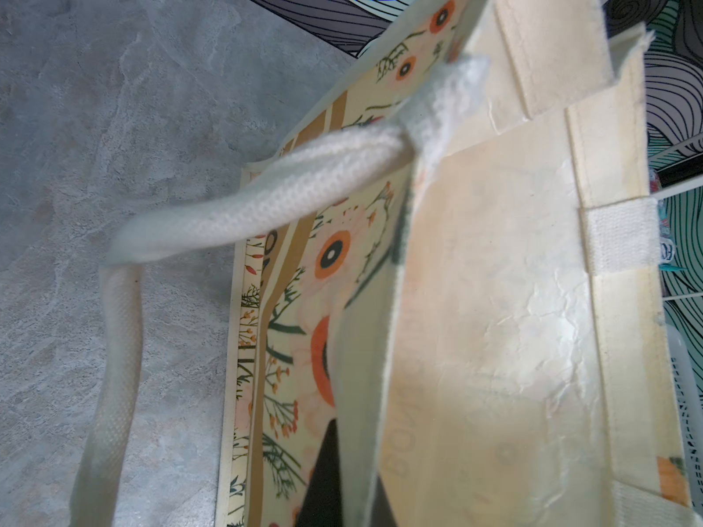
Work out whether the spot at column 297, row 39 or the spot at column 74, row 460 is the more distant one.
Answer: The spot at column 297, row 39 is the more distant one.
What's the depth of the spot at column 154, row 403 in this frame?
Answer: 27.4 cm or so.
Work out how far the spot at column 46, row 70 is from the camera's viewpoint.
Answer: Roughly 29.9 cm from the viewpoint.
